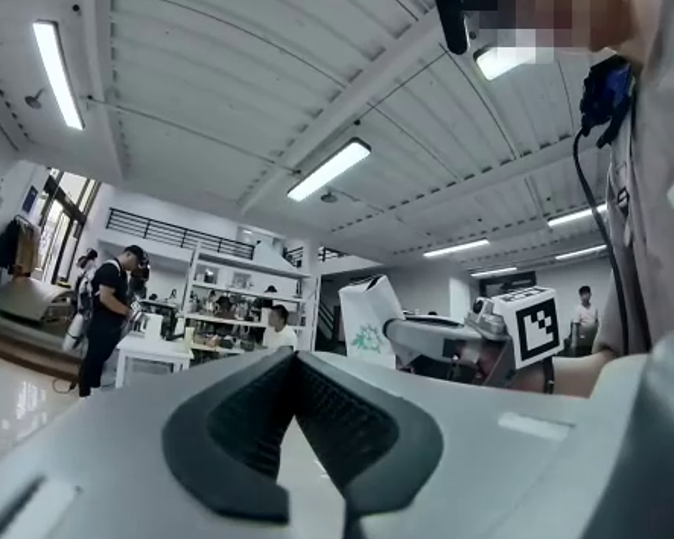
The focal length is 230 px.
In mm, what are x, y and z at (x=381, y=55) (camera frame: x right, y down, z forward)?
(378, -1437, 1200)

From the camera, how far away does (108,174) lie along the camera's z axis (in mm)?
2117

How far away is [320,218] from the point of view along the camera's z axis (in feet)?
13.58

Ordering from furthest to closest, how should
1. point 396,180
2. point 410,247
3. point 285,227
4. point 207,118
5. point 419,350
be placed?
1. point 410,247
2. point 285,227
3. point 396,180
4. point 207,118
5. point 419,350

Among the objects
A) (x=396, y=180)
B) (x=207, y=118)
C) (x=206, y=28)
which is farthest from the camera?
(x=396, y=180)

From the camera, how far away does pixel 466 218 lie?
3.79m

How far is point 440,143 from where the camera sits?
6.982ft

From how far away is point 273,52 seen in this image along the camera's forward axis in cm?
115.2

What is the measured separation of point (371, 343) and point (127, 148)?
353.6 cm

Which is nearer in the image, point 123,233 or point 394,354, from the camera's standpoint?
point 394,354

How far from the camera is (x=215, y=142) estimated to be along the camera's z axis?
6.563 feet

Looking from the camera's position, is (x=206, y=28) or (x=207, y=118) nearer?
(x=206, y=28)

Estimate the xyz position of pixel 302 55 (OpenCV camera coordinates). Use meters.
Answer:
(-0.181, -1.503, 1.203)

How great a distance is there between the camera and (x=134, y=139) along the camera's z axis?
1.79 meters

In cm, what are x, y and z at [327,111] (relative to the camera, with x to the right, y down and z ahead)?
(-3.2, -131.7, 167.1)

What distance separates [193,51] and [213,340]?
308.1 centimetres

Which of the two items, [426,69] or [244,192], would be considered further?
[244,192]

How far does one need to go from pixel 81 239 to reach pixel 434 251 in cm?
757.2

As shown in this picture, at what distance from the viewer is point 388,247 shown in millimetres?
5245

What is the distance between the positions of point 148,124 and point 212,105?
0.87 m

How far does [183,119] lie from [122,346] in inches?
86.20

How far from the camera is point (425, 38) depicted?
957mm

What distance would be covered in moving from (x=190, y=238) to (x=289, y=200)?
2.60 m
